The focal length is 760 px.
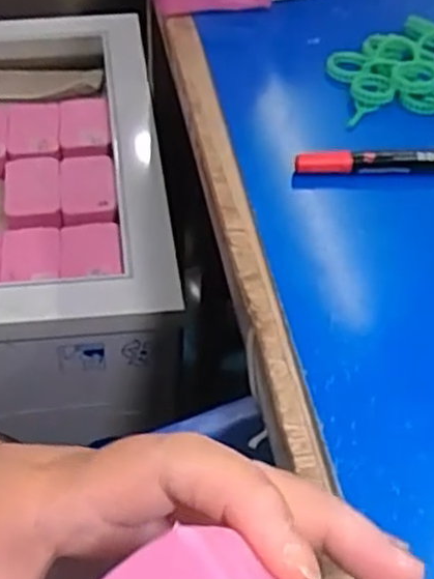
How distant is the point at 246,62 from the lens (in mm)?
484

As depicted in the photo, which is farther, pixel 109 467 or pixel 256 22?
pixel 256 22

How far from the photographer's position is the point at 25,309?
50.5cm

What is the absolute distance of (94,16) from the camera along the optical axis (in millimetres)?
762

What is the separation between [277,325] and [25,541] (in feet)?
0.496

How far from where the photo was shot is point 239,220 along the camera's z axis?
350 mm

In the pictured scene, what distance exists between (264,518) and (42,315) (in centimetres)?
36.5

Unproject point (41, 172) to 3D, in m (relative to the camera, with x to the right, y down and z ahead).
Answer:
(-0.147, -0.097, 0.622)

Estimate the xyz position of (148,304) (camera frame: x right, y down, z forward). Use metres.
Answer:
(-0.047, 0.010, 0.510)

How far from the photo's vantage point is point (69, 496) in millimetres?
182

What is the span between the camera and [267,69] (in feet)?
1.580

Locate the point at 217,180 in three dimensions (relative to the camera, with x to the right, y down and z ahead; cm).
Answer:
(-0.1, -5.2, 36.8)

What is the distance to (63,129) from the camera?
672mm

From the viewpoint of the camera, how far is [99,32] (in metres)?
0.745

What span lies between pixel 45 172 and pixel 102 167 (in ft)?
0.156

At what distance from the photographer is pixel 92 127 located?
2.202 ft

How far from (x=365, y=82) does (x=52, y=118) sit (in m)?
0.355

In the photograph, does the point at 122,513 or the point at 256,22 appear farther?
the point at 256,22

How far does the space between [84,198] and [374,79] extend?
266 millimetres

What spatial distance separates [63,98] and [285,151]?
0.314 metres
